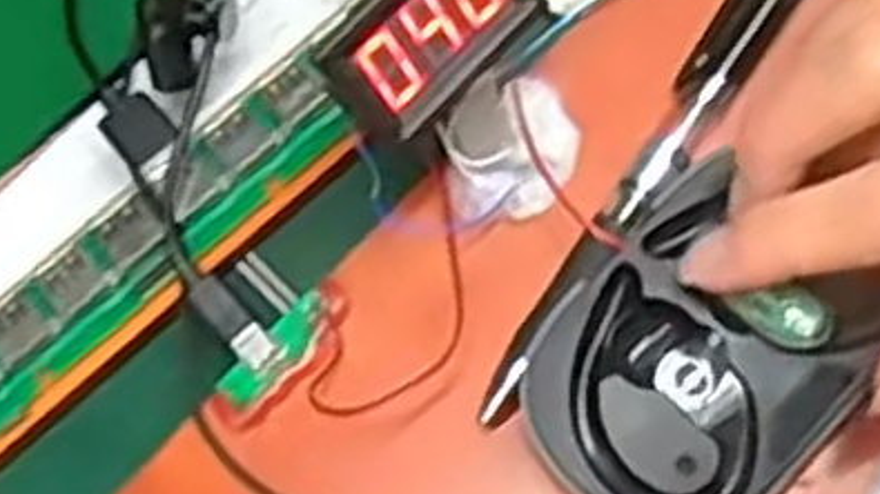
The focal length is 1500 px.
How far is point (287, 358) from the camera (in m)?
0.347
